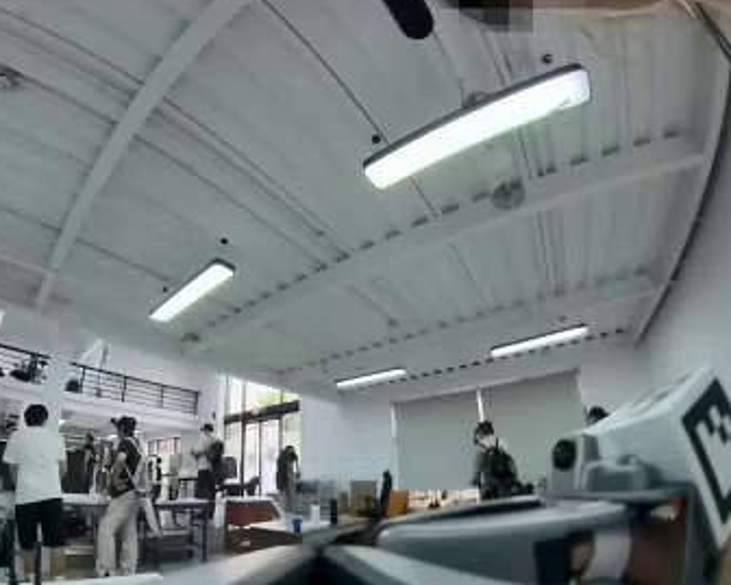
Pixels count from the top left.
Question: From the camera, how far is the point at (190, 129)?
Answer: 1.59 metres

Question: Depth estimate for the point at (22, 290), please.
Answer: 2.21 metres

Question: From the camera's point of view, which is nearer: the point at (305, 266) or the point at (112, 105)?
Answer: the point at (112, 105)

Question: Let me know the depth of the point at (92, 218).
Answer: 1.91 metres

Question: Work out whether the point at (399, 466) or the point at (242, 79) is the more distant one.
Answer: the point at (399, 466)

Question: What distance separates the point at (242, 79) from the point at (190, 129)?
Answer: 0.40 metres

